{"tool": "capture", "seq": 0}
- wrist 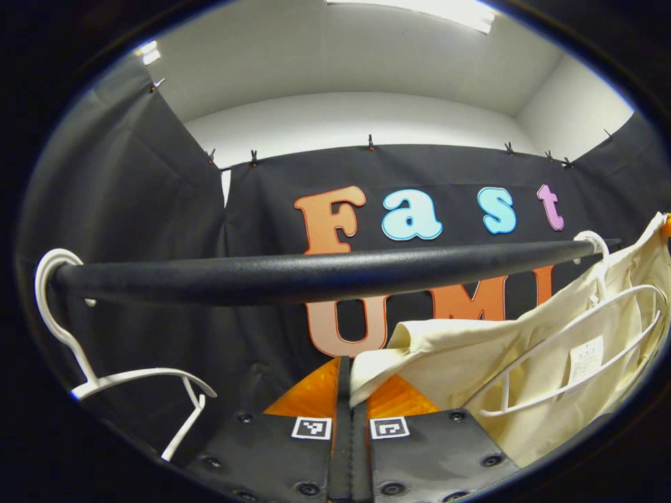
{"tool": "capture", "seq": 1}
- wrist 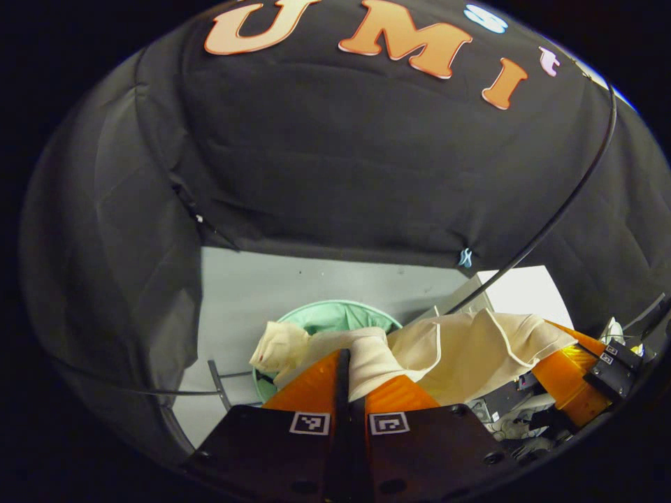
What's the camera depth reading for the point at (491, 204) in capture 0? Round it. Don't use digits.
Twenty-nine inches
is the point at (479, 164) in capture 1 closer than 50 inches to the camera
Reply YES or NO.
YES
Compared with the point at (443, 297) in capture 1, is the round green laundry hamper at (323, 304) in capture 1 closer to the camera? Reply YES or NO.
YES
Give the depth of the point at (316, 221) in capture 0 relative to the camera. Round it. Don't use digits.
Thirty-three inches
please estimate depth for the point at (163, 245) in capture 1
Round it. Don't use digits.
Twenty-six inches
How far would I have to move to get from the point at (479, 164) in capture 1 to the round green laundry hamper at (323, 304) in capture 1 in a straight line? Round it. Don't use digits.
Twenty-nine inches
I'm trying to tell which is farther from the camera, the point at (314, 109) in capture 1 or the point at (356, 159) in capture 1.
The point at (356, 159) in capture 1
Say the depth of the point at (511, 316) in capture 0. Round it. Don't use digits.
Twenty-four inches
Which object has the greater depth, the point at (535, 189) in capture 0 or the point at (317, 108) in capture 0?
The point at (317, 108) in capture 0
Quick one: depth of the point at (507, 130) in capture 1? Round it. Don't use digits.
Eighteen inches
